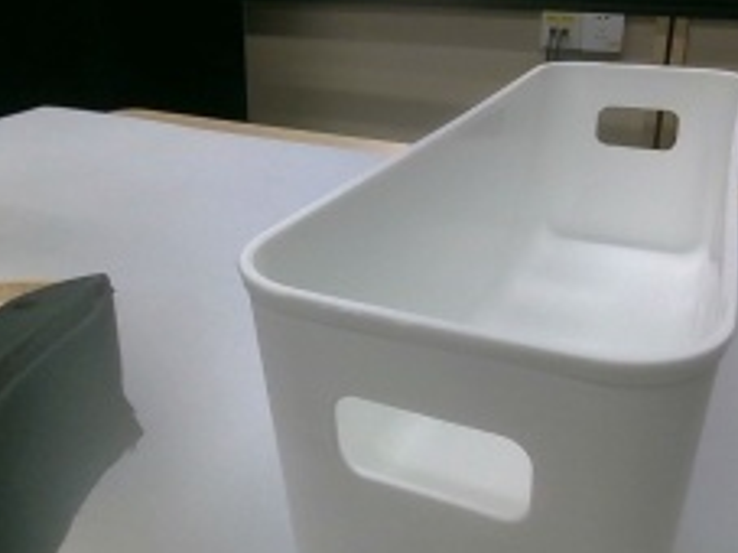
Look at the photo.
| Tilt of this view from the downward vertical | 62° |
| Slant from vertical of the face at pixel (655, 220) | 15° |
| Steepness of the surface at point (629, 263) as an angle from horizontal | 1° |
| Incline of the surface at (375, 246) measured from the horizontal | 89° |
